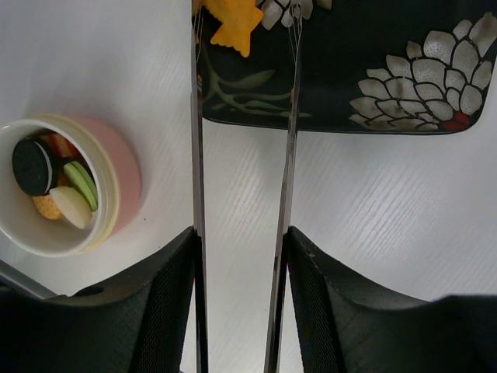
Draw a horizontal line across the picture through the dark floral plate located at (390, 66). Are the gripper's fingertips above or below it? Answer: below
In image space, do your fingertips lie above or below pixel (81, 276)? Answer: above
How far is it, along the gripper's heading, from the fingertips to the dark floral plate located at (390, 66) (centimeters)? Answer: ~11.6 centimeters
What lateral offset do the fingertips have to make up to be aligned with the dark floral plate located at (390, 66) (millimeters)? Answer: right 101 millimeters
